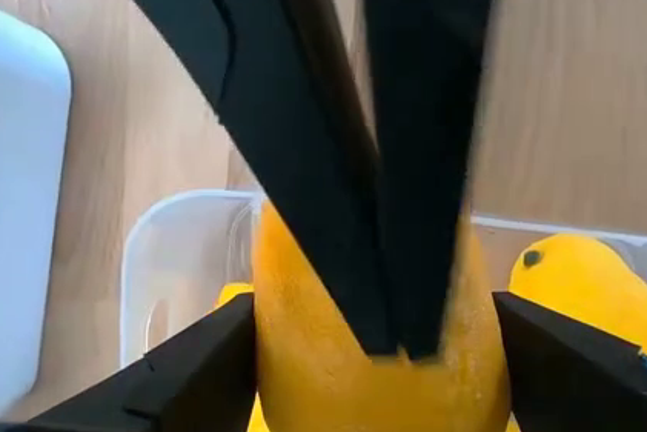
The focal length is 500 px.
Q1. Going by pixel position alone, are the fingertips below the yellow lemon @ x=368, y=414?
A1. no

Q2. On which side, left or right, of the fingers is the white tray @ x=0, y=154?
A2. left

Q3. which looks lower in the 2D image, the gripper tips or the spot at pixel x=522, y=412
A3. the spot at pixel x=522, y=412

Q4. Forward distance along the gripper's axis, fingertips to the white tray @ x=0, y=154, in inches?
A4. 2.9 in

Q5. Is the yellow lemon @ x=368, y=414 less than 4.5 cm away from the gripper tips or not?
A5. yes

